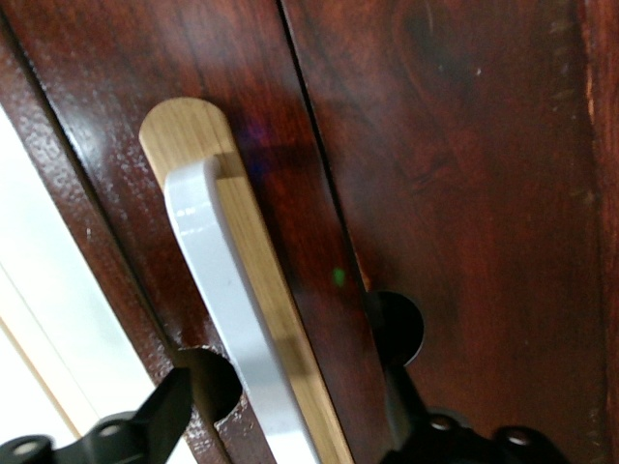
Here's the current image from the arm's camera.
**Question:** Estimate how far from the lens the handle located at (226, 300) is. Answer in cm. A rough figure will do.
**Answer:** Around 11 centimeters.

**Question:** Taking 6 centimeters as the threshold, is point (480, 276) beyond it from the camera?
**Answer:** Yep.

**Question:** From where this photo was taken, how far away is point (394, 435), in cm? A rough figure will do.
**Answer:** Point (394, 435) sits about 13 centimeters away.

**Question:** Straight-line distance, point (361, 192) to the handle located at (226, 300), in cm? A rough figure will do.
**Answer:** That's roughly 6 centimeters.

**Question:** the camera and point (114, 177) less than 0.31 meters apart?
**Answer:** Yep.

